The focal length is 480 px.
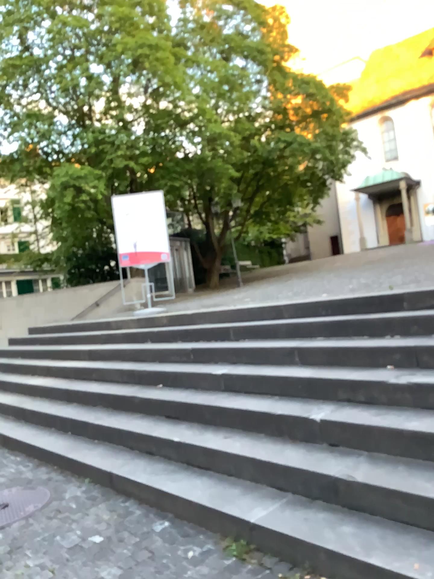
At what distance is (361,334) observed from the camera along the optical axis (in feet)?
11.6

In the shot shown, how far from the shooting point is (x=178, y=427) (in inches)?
137

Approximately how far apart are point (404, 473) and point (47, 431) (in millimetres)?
3315

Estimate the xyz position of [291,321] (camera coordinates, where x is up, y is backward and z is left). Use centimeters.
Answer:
(-34, -427, -68)

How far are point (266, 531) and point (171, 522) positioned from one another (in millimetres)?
659

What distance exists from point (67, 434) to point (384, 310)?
291 centimetres

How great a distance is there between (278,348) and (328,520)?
189cm

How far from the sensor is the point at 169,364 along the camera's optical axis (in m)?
4.72

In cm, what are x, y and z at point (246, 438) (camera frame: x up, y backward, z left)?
(-98, -301, -19)

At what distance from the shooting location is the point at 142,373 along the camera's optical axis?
15.7 ft

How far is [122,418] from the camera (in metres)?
4.00

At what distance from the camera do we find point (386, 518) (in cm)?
211

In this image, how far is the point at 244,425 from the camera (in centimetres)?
318

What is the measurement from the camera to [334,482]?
7.54ft

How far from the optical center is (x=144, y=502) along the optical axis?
9.57 ft

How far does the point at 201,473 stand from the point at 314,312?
1.78 metres

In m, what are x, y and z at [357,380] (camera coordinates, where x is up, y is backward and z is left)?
(-0.62, -3.05, -0.90)

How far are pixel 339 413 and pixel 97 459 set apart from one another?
1829mm
